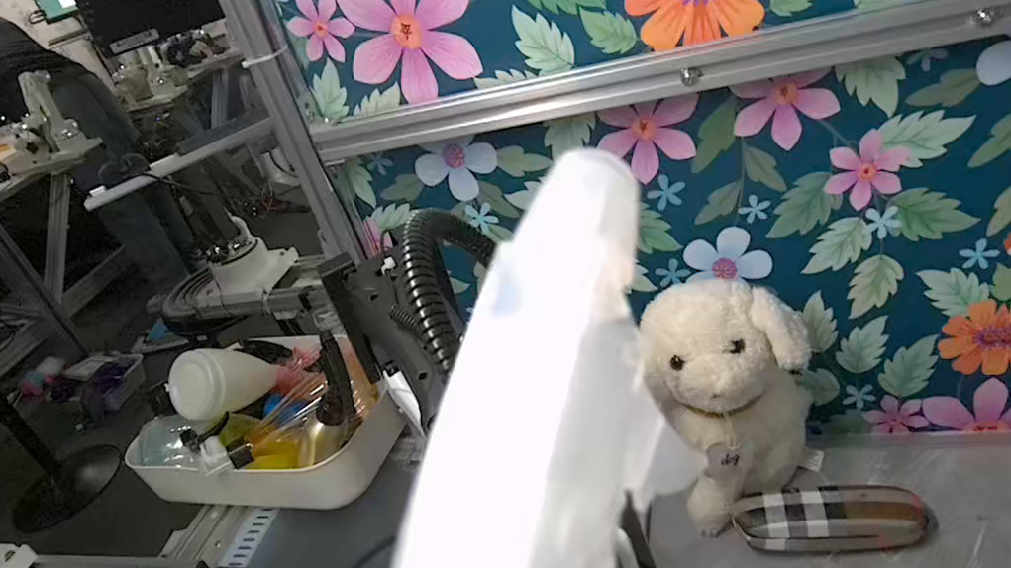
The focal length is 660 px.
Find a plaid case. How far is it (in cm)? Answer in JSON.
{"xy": [829, 518], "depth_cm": 60.5}
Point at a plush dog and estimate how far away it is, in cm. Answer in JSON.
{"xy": [723, 340], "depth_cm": 57.7}
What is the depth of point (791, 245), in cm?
63.8
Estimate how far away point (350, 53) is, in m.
0.620
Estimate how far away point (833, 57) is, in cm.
50.8
